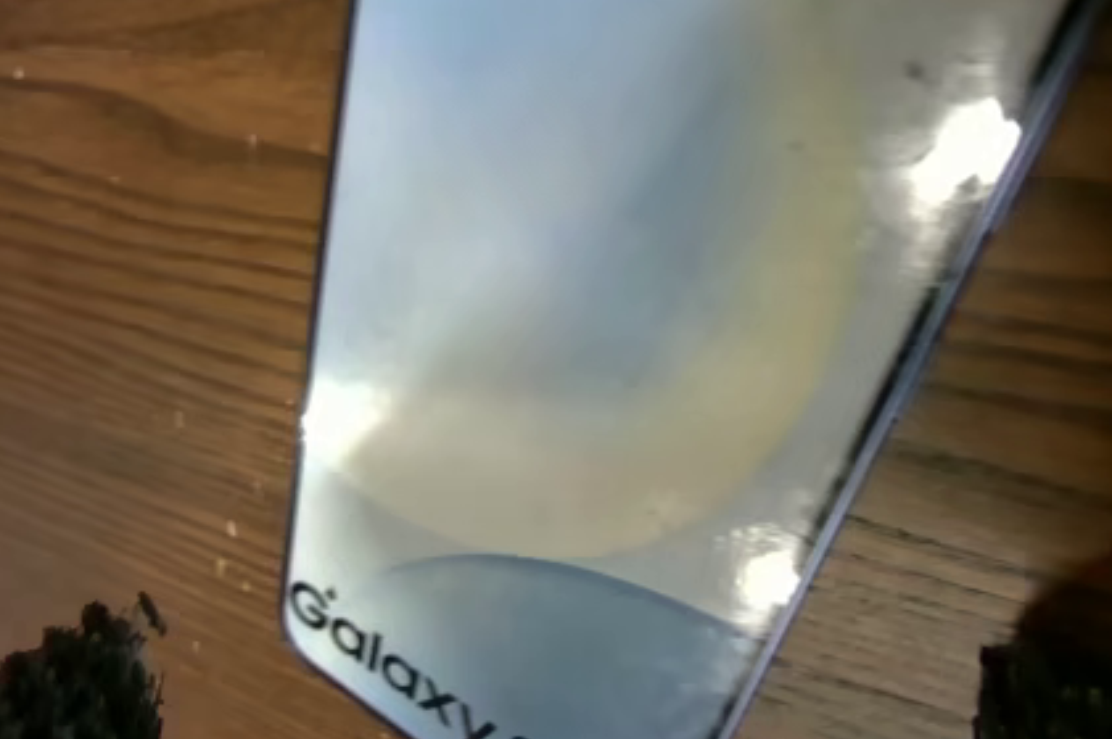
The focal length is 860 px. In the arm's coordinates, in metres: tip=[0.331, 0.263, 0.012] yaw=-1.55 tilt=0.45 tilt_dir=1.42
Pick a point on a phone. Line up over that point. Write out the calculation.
Phone: pixel (703, 83)
Where the gripper would land: (644, 594)
Error right in the image ≈ 0.005 m
Error up in the image ≈ 0.061 m
Image right, in the arm's axes = (cos(yaw), sin(yaw)) = (cos(-1.55), sin(-1.55)) = (0.021, -1.000)
Image up, in the arm's axes = (-sin(yaw), cos(yaw)) = (1.000, 0.021)
Move = error right × image right + error up × image up = 0.005 × (0.021, -1.000) + 0.061 × (1.000, 0.021) = (0.061, -0.004) m
Target = tip + move = (0.331, 0.263) + (0.061, -0.004) = (0.392, 0.259) m
Length of the move = √(0.061² + (-0.004)²) = 0.061 m
Lined up before moving (within 0.02 m)? 0.061 ≥ 0.02, so no
